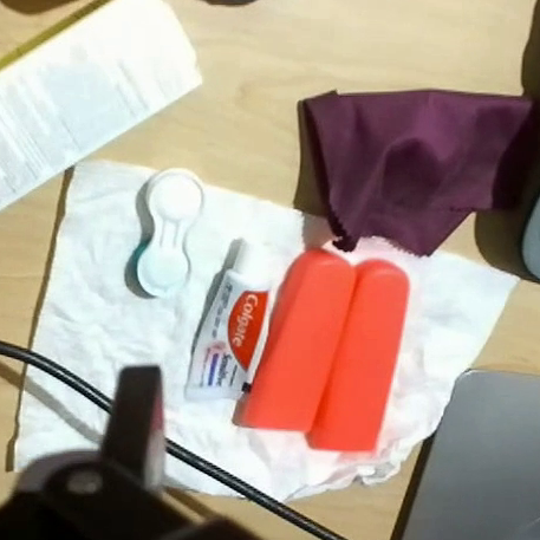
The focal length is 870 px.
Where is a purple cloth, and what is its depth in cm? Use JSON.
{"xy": [416, 168], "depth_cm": 46.2}
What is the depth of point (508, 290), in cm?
52.9
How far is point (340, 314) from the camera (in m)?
0.48
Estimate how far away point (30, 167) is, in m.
0.39
